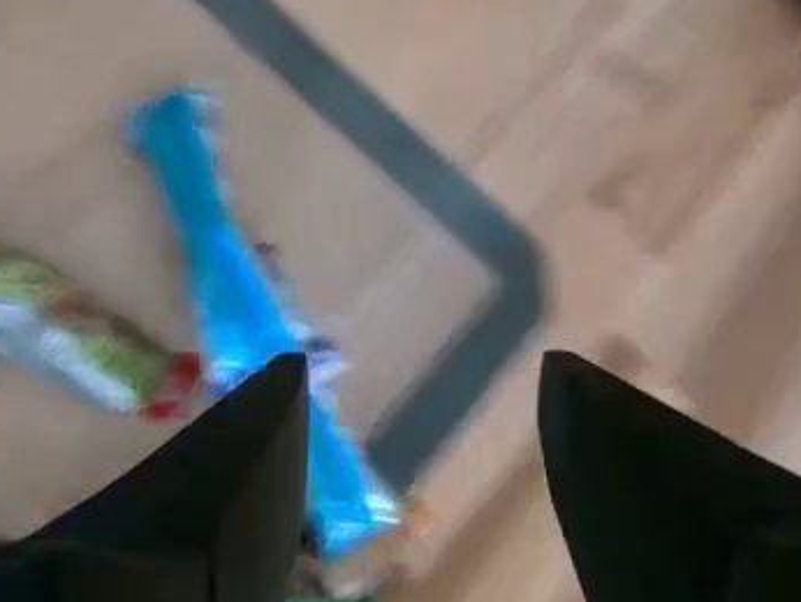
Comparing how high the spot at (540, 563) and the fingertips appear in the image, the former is lower.
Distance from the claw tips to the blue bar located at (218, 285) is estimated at 150mm.
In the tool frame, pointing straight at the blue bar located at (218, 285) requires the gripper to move down.
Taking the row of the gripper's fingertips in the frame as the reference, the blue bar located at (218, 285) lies above it.
